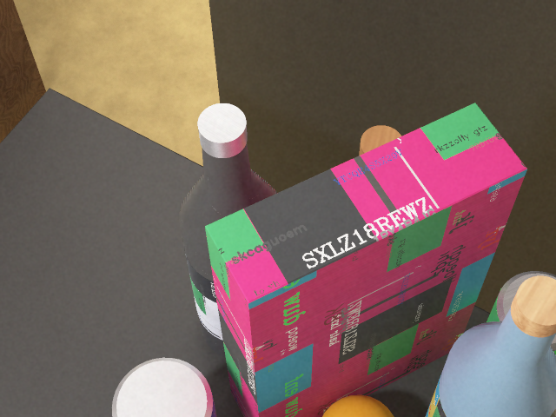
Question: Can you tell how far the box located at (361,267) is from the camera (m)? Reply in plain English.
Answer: 0.59 meters, roughly.

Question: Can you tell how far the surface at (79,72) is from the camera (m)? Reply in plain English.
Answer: 1.93 meters, roughly.

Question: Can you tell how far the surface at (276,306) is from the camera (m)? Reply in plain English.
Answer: 0.57 meters, roughly.

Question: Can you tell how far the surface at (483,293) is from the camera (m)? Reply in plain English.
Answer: 1.46 meters, roughly.

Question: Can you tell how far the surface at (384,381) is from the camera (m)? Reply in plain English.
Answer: 0.81 meters, roughly.

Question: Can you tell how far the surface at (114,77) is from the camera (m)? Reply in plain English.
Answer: 1.92 meters, roughly.

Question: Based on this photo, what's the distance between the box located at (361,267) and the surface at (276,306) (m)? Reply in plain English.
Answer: ~0.06 meters

